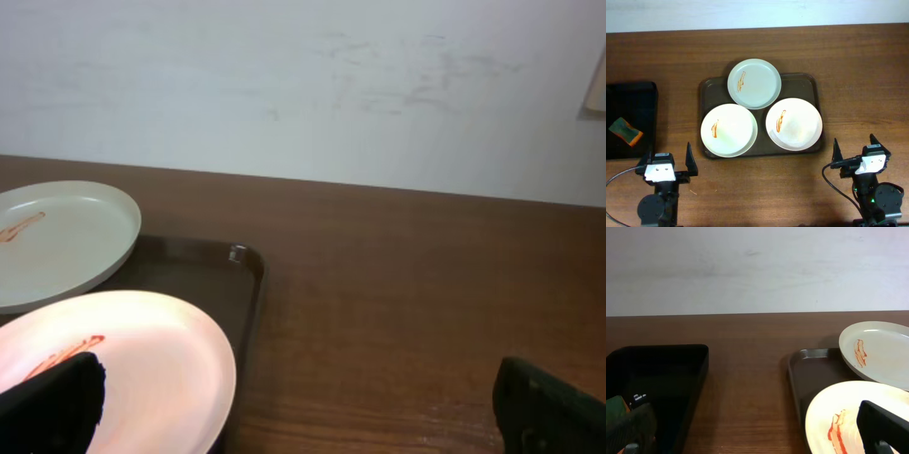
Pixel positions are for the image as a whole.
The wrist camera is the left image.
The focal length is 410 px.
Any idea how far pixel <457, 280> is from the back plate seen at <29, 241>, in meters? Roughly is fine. 0.44 m
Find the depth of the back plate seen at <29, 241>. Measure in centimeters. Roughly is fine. 41 cm
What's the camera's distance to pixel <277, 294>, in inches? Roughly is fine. 15 in
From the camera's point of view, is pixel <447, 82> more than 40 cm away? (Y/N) Y
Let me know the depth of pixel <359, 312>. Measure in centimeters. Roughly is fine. 37 cm
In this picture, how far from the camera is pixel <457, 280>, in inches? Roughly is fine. 17 in
